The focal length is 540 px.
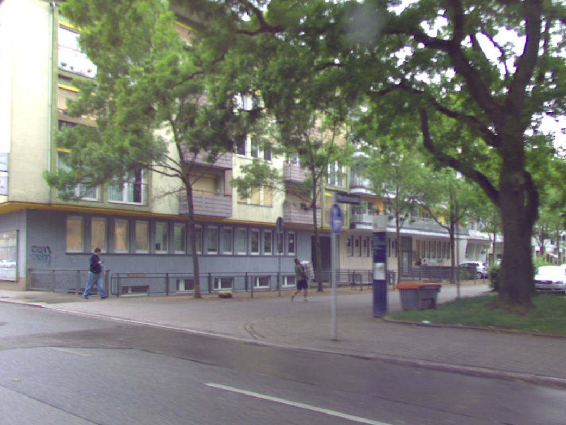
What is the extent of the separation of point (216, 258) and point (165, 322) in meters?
19.8

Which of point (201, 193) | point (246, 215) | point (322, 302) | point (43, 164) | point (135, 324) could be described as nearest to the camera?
point (135, 324)

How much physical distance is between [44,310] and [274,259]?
72.0ft

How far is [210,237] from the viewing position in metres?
33.3

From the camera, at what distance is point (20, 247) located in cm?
2473

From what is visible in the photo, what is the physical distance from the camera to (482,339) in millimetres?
9877

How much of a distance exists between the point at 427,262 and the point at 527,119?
4346cm

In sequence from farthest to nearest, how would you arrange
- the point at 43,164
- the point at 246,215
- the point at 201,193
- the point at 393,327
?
1. the point at 246,215
2. the point at 201,193
3. the point at 43,164
4. the point at 393,327

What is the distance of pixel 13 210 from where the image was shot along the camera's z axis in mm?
24619

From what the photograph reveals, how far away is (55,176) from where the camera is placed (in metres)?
20.3

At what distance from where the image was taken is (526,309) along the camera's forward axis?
1187 cm

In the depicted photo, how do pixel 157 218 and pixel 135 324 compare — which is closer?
pixel 135 324

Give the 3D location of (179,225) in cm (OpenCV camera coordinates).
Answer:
(-596, 73, 3120)

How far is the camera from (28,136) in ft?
77.9

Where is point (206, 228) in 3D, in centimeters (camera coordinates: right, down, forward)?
(-463, 97, 3275)

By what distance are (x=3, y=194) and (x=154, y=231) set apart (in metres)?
8.52

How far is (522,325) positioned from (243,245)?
25945 mm

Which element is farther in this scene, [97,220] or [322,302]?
[97,220]

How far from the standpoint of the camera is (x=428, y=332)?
431 inches

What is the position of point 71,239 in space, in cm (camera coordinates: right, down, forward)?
(-1022, 129, 2614)

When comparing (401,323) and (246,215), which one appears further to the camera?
(246,215)

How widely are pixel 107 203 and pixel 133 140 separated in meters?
11.4

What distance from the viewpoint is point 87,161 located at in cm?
1725
